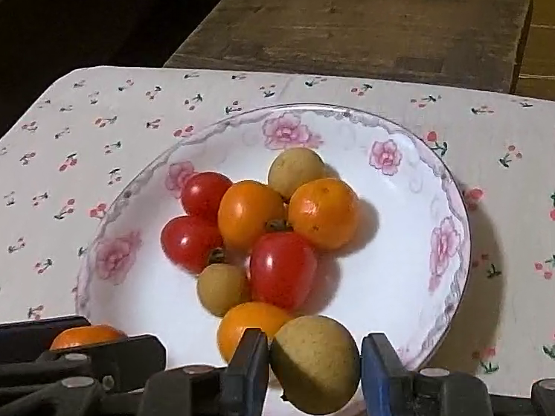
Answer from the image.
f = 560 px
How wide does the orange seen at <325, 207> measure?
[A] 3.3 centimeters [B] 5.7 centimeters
A

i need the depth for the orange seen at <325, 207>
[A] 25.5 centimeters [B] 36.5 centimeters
A

